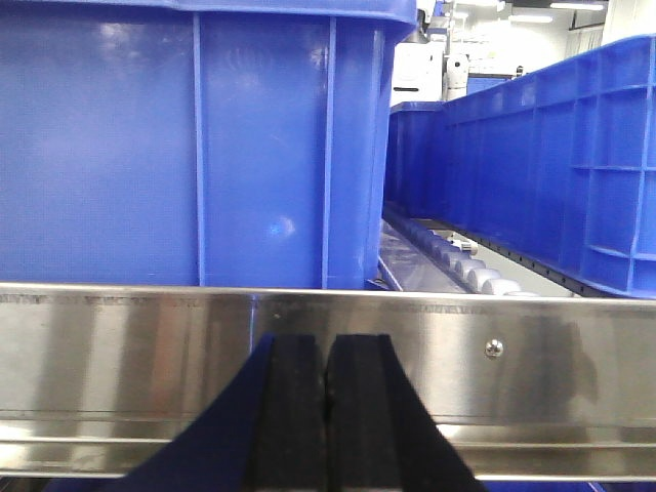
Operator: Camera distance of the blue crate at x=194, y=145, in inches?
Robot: Around 9.5 in.
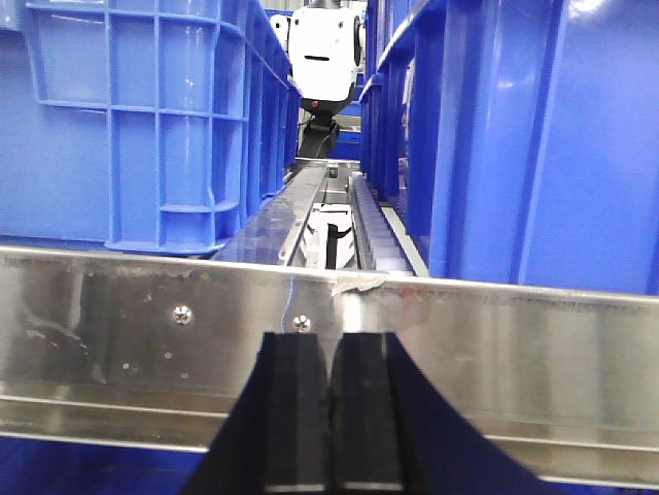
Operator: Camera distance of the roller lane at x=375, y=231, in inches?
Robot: Around 18.0 in.
